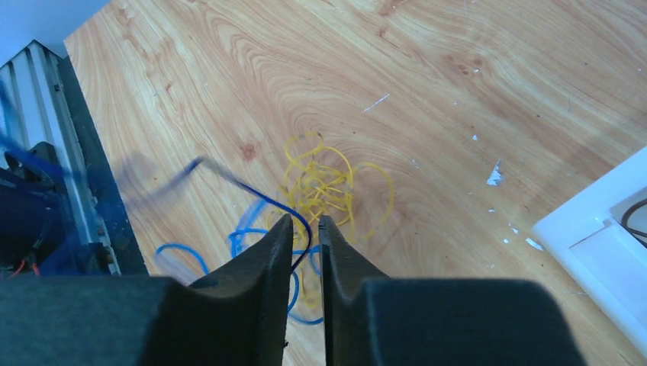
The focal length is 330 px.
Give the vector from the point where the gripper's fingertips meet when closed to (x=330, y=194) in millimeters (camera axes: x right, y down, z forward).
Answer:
(13, -11, 72)

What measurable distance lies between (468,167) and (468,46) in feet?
0.303

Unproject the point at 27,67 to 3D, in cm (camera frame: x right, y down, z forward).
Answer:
(-38.5, -14.9, 42.8)

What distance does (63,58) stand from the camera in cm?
44.0

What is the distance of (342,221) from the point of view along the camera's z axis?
8.32 inches

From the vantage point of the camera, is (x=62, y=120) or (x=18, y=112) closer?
(x=62, y=120)

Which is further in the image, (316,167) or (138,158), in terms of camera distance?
(138,158)

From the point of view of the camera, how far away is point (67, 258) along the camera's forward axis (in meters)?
0.267

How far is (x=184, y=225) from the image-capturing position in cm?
25.2

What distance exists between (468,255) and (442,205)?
3.2 cm

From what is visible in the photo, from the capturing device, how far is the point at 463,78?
8.71 inches

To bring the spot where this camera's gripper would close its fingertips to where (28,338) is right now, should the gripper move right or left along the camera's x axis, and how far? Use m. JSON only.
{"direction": "left", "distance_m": 0.021}

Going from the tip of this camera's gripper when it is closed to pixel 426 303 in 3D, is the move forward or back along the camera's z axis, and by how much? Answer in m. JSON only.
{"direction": "back", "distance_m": 0.117}

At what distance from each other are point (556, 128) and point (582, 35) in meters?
0.069

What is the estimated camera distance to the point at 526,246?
173 millimetres

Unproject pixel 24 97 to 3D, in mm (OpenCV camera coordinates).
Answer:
(-367, -104, 403)

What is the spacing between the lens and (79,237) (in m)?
0.279

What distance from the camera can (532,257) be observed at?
0.171 m

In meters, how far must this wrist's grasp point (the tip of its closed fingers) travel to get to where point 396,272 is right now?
0.072

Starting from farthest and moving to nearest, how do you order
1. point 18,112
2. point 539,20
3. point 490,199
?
point 18,112 > point 539,20 > point 490,199

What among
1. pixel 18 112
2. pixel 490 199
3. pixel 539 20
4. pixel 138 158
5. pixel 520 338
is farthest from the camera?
pixel 18 112

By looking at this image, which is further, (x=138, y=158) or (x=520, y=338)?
(x=138, y=158)

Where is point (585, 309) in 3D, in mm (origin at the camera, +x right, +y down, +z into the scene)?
(127, 62, 156)

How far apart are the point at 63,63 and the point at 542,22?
1.770ft

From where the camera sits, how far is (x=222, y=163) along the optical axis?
262 mm

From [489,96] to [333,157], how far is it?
0.109 m

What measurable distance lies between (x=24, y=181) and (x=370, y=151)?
29.3 cm
